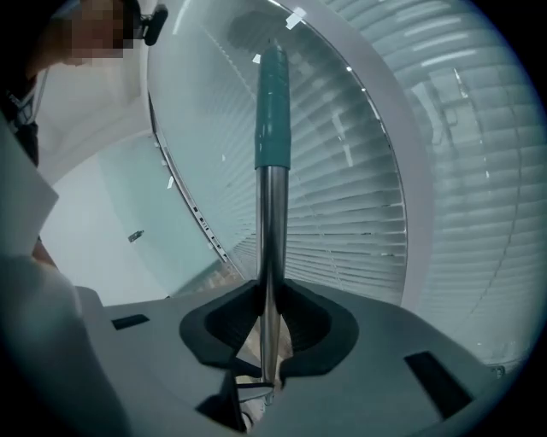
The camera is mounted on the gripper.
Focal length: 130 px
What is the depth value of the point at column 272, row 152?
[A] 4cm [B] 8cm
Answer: [B] 8cm
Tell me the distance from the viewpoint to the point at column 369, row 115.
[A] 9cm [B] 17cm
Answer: [A] 9cm
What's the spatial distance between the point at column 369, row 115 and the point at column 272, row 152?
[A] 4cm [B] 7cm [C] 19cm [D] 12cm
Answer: [D] 12cm
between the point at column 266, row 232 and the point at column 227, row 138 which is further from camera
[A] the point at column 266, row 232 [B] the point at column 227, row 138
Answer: [B] the point at column 227, row 138
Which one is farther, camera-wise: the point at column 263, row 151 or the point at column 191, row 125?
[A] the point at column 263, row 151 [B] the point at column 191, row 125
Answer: [B] the point at column 191, row 125
